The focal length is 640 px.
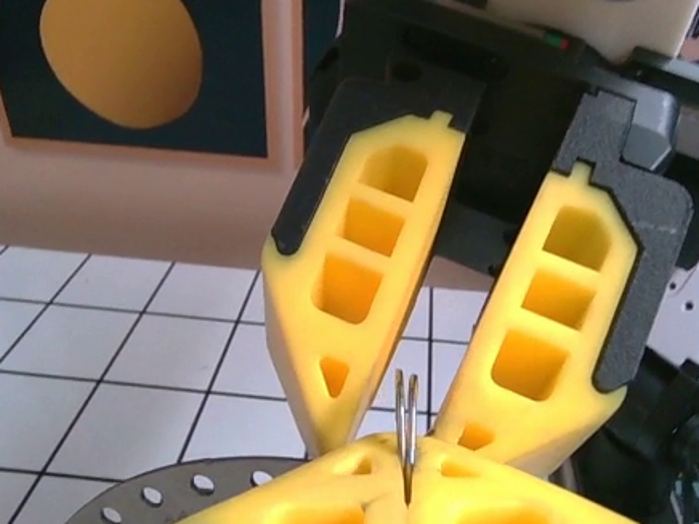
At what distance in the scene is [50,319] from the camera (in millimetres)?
665

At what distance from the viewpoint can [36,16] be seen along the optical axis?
0.689 m

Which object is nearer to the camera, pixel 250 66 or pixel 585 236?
pixel 585 236

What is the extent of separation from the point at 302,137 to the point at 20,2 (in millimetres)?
327

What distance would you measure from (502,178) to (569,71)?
0.033 metres

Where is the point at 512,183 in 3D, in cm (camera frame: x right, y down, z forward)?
(3.8, -1.9, 14.7)

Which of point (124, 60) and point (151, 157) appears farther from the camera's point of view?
point (151, 157)

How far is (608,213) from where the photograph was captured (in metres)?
0.110

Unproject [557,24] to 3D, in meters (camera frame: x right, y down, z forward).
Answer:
(0.046, -0.053, 0.137)

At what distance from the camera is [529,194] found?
147mm

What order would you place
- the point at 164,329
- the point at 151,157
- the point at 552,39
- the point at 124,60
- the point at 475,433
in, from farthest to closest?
the point at 151,157
the point at 124,60
the point at 164,329
the point at 552,39
the point at 475,433

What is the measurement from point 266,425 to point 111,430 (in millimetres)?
129

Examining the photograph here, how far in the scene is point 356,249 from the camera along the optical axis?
4.38 inches

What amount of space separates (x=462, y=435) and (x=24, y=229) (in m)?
0.855

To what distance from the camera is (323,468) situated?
8.1cm

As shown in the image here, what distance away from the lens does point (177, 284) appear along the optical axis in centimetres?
71.9

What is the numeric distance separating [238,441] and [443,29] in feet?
1.552

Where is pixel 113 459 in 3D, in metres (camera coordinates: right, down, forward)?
(-0.188, 0.157, 0.524)

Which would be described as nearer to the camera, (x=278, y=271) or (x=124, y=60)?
(x=278, y=271)

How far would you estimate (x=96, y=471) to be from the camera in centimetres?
51.4

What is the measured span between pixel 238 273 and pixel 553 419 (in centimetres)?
65.9

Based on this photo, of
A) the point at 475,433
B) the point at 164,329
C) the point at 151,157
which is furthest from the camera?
the point at 151,157

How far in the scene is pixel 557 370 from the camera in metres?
0.106
